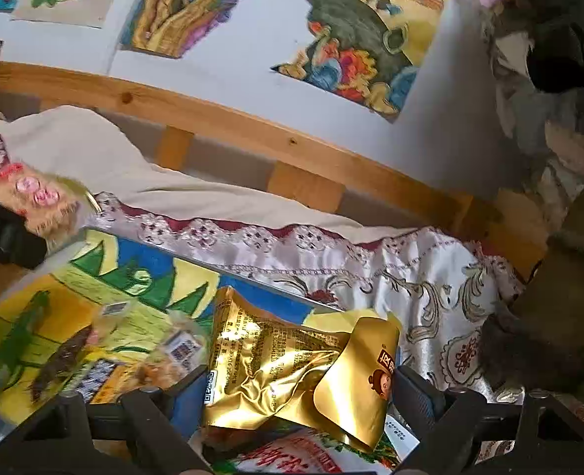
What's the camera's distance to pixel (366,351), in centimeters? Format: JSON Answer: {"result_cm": 12.6}
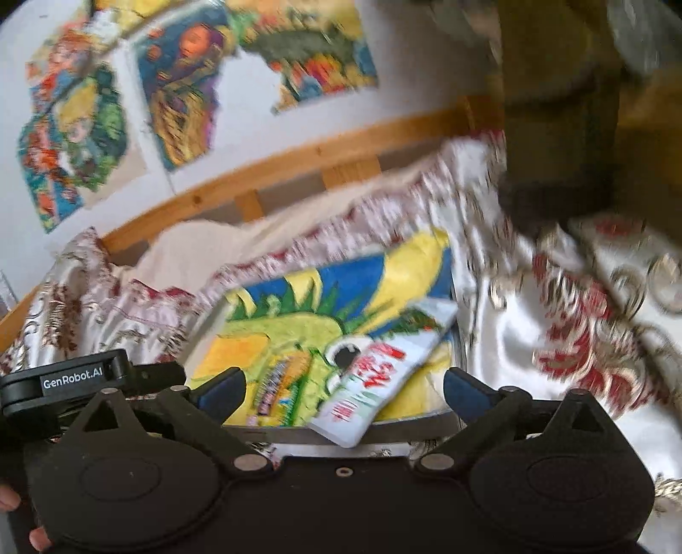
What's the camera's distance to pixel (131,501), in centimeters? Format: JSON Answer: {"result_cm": 3.6}
